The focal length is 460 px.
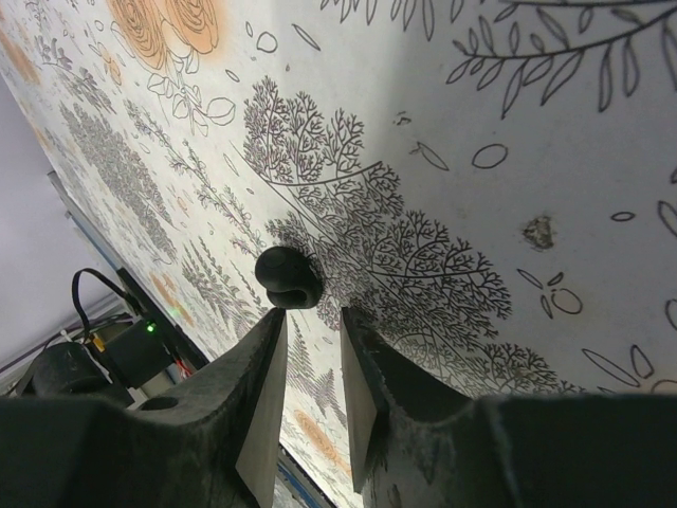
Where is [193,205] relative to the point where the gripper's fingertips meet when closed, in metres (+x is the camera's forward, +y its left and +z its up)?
(0.063, 0.060, 0.043)

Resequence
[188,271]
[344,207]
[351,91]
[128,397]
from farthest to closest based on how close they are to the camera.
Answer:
1. [128,397]
2. [188,271]
3. [344,207]
4. [351,91]

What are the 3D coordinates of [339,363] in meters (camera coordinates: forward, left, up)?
(0.183, 0.000, -0.044)

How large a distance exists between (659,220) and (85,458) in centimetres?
7.3

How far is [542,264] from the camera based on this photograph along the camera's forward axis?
83 millimetres

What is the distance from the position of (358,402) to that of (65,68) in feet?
0.841

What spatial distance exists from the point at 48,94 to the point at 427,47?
34.4 centimetres

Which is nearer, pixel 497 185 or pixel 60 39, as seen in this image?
pixel 497 185

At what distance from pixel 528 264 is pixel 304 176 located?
0.064 m

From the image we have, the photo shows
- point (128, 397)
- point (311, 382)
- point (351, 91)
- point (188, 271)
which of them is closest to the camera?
point (351, 91)

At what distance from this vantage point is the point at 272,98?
11.7 centimetres

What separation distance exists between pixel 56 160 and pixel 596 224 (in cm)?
53.7

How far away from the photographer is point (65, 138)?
14.54 inches

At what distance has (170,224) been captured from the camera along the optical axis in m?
0.261

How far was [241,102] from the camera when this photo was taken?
128 mm

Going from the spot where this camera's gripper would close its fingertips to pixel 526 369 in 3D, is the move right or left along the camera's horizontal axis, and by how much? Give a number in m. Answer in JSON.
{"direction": "right", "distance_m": 0.049}

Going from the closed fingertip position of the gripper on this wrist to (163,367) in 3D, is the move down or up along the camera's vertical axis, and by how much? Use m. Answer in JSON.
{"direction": "down", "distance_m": 0.107}

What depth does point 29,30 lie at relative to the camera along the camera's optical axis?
10.43 inches

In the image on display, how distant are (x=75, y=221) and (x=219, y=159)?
23.89 inches

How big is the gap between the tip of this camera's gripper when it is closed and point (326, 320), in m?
0.020

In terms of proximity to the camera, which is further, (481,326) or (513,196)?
(481,326)

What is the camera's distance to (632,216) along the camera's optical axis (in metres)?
0.067

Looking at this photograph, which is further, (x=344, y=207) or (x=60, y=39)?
(x=60, y=39)

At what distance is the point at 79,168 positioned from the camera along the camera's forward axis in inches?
15.43

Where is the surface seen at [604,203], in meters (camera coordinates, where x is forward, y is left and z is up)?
(0.069, -0.039, 0.007)

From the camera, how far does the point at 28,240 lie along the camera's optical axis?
661 mm

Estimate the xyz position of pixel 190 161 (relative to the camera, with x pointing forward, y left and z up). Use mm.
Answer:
(182, 60, 37)
